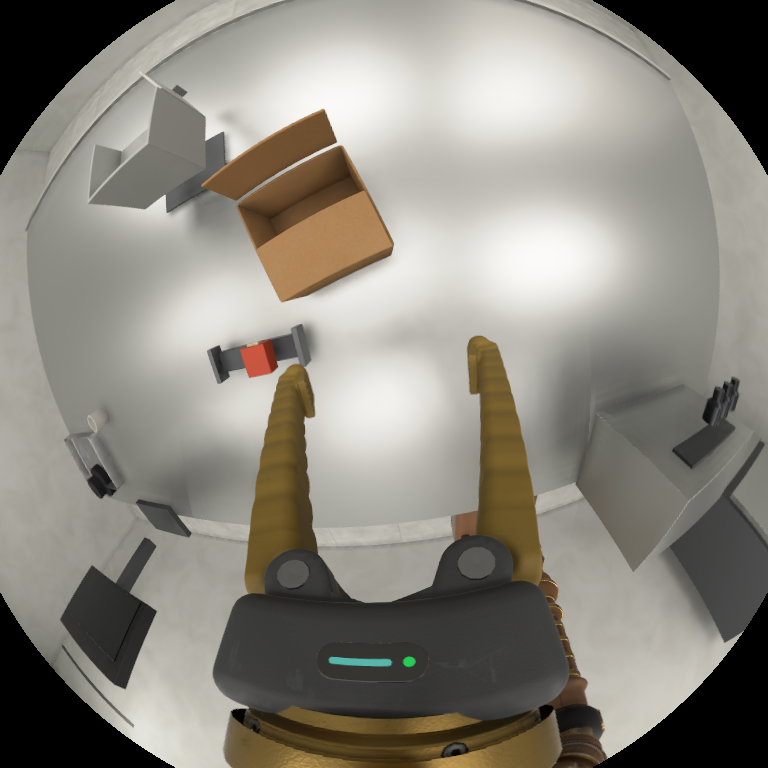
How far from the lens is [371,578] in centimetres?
173.9

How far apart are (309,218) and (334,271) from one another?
85 millimetres

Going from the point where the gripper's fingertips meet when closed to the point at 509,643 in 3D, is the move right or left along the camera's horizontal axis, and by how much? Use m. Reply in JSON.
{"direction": "right", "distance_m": 0.017}

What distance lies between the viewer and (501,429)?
0.102 metres

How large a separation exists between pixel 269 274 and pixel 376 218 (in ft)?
0.541

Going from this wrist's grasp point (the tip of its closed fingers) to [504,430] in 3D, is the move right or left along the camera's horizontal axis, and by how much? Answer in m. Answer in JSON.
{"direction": "right", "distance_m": 0.047}

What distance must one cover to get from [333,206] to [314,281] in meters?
0.107

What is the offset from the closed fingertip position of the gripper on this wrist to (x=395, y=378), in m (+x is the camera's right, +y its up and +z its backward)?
(0.020, -0.001, -0.299)

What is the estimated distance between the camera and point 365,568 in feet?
6.031

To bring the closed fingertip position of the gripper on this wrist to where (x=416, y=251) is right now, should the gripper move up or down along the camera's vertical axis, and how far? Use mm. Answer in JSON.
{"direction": "up", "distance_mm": 229}

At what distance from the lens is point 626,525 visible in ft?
1.308

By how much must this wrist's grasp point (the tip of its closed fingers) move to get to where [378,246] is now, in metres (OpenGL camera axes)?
(-0.011, 0.166, -0.077)

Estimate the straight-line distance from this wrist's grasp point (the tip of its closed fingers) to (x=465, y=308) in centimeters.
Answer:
31.5

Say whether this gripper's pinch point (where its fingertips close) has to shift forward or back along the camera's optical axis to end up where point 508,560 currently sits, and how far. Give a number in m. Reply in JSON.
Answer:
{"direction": "back", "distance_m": 0.186}

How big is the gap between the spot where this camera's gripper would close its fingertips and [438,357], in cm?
30.2

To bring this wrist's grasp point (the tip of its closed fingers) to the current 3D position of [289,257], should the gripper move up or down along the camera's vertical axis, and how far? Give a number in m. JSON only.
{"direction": "up", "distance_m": 0.160}

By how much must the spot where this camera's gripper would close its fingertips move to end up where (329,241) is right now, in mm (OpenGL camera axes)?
(-76, 175, -74)

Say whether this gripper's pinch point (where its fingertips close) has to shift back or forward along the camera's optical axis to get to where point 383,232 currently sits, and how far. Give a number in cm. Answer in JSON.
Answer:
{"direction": "forward", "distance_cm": 7.0}

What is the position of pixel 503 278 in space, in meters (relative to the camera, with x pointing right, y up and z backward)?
(0.233, 0.206, -0.449)

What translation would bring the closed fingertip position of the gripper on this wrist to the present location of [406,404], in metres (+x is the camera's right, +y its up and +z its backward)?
(0.044, -0.056, -0.321)
